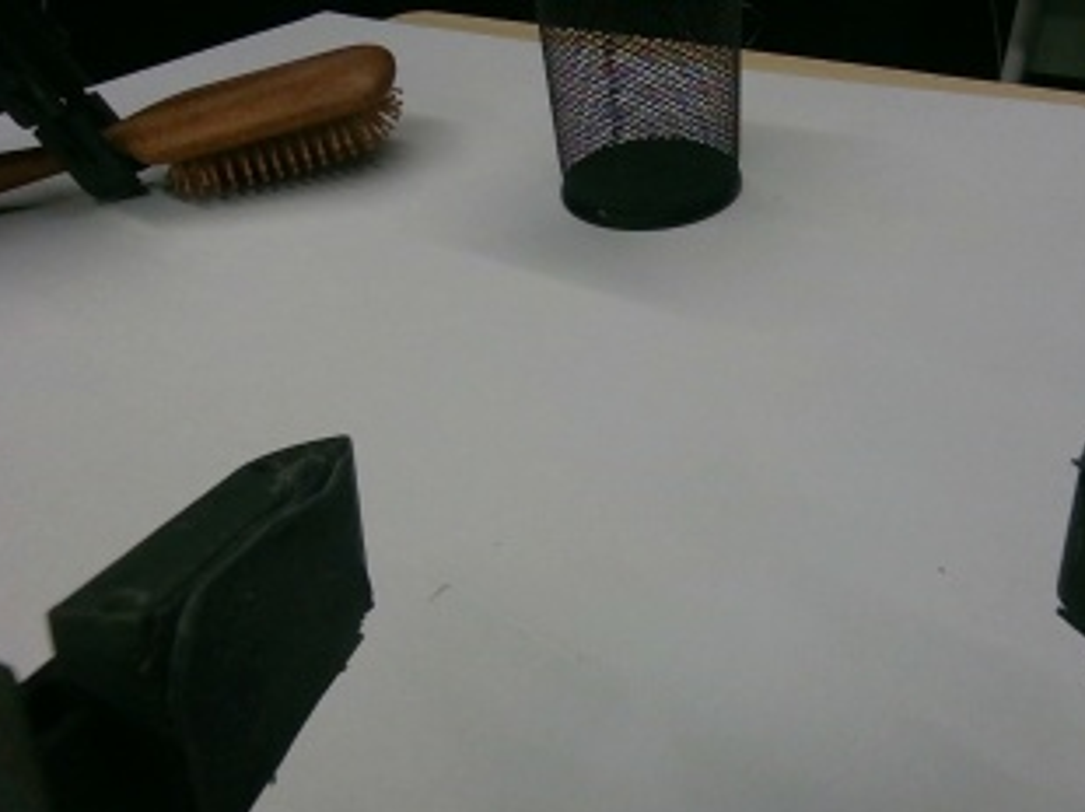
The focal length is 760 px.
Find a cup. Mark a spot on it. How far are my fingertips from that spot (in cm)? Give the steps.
Where the fingertips would meet: at (703, 463), depth ≈ 11.2 cm
Cup: at (642, 110), depth ≈ 29.2 cm
Forward = object depth - fingertip depth = 29.2 - 11.2 = 18.0 cm
Right of the fingertips ≈ -0.9 cm
Down from the fingertips ≈ -12.5 cm
Straight-line distance = √(forward² + right² + down²) = √(18.0² + (-0.9)² + (-12.5)²) = 21.9 cm
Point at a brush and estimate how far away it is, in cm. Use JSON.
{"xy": [232, 113], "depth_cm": 35.2}
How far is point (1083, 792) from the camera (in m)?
0.15
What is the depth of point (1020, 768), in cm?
15.1
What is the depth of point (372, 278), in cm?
31.2
